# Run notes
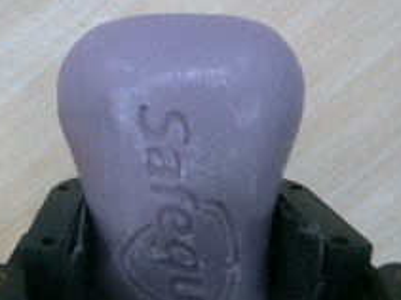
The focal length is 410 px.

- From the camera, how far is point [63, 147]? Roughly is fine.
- 6 inches
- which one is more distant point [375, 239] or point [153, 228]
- point [375, 239]
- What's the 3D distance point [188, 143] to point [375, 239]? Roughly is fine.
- 6 inches
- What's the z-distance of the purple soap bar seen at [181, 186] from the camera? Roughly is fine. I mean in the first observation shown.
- 3 inches
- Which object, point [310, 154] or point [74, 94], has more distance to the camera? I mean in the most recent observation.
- point [310, 154]
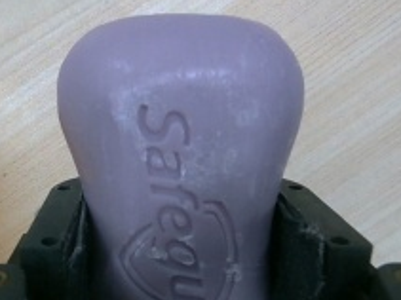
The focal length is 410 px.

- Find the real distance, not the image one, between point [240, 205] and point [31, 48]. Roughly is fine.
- 5 inches
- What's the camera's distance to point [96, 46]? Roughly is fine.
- 3 inches
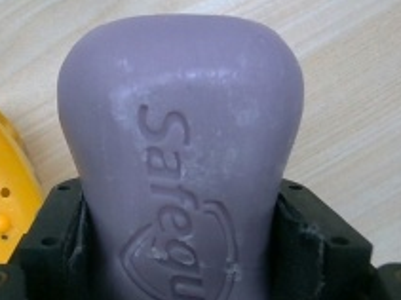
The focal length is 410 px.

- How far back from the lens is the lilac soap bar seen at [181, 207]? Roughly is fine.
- 3 inches
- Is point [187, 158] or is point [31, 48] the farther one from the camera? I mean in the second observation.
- point [31, 48]
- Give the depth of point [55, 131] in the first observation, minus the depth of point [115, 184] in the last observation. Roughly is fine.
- 3 inches
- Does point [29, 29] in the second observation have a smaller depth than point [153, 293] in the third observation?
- nope
